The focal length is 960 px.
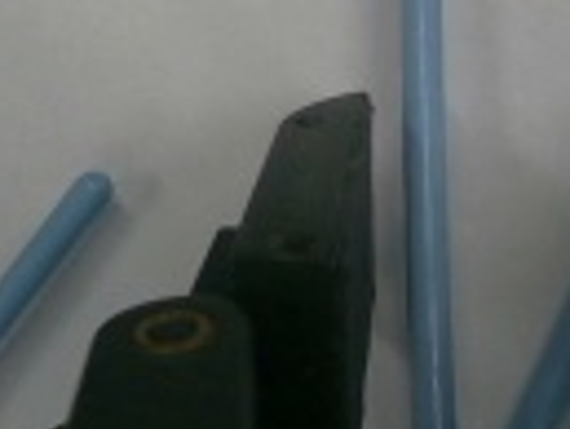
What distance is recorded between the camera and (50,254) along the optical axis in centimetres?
11.4

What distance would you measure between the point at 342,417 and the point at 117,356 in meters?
0.018

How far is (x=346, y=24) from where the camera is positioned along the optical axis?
0.374 feet

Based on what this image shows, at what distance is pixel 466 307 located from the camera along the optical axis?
0.108 m

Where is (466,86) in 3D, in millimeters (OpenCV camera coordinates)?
(22, -15, 111)

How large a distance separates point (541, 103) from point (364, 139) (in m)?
0.030

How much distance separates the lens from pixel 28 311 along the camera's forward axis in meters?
0.115

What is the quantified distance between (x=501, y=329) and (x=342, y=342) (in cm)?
4.0

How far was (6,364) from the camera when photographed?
0.376 feet

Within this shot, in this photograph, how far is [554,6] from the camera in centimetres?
11.0

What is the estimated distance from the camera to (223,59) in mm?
116

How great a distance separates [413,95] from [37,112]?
0.044 meters

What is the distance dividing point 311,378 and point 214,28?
0.056 m

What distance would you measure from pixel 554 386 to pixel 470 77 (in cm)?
3.7

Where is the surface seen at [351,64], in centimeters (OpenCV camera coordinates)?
(0.8, -1.8, 11.3)

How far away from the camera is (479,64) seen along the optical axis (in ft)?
0.364

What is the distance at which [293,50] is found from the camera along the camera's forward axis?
0.376 feet

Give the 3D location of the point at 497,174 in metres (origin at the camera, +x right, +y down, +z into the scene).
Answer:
(0.025, -0.005, 0.109)
